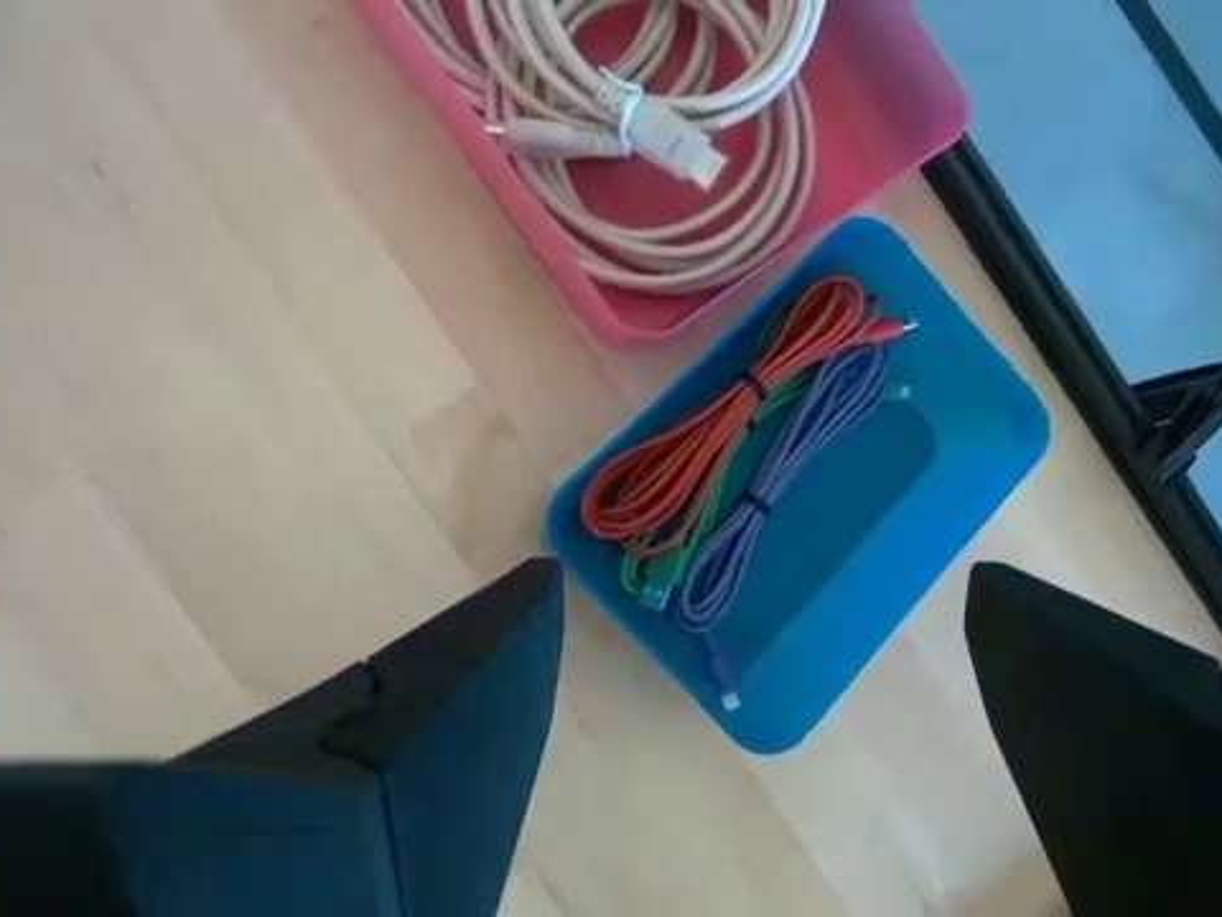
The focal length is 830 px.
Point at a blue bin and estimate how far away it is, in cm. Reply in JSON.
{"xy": [899, 492], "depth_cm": 39.4}
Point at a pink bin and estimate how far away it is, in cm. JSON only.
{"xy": [884, 87], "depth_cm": 38.4}
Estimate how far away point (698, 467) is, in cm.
34.4
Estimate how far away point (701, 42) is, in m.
0.38
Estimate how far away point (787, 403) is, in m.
0.37
